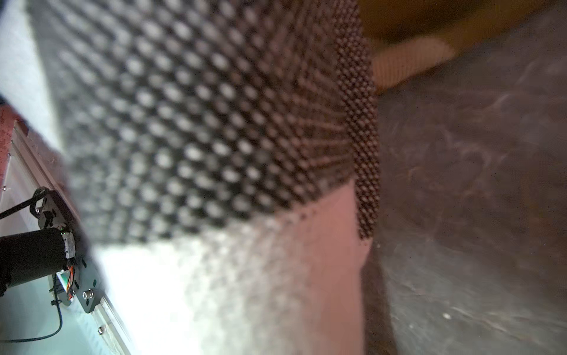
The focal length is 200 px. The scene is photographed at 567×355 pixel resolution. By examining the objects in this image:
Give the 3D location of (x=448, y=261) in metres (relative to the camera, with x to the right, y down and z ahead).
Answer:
(0.107, 0.052, 0.127)

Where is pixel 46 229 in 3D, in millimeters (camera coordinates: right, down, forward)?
(-345, 74, 293)

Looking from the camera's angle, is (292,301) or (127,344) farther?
(127,344)

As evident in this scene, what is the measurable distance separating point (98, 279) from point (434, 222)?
40.9 centimetres

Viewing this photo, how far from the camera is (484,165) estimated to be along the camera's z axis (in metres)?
0.12

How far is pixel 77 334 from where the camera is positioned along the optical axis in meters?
0.32

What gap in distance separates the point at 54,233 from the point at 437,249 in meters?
0.46

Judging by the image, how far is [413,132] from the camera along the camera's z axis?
13.4cm

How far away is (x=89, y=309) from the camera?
0.955 feet

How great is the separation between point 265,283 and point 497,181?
0.15 m

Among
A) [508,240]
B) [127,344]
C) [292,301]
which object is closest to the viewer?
[292,301]

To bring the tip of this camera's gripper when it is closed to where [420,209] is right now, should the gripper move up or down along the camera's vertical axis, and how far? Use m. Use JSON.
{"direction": "up", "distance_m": 0.030}

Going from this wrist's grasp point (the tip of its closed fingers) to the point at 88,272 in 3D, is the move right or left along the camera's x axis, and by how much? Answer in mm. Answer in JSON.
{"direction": "left", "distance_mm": 279}

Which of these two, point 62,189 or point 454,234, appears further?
point 62,189

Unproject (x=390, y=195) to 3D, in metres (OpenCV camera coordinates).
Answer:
(0.077, 0.013, 0.140)

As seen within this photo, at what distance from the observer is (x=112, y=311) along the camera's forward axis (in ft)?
0.91

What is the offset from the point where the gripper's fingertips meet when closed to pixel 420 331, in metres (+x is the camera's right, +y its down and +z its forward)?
(0.093, 0.047, 0.038)

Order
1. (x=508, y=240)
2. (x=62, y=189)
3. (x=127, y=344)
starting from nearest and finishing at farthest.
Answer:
(x=508, y=240), (x=127, y=344), (x=62, y=189)

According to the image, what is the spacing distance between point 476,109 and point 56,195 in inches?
21.60

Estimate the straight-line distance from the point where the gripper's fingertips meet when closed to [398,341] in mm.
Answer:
109

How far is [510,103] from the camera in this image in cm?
11.4

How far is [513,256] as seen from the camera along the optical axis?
0.11m

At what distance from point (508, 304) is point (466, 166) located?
77 mm

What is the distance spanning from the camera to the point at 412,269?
13.5 centimetres

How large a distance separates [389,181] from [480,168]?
0.162ft

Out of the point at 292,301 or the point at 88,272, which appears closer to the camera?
the point at 292,301

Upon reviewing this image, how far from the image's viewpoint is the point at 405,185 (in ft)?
0.45
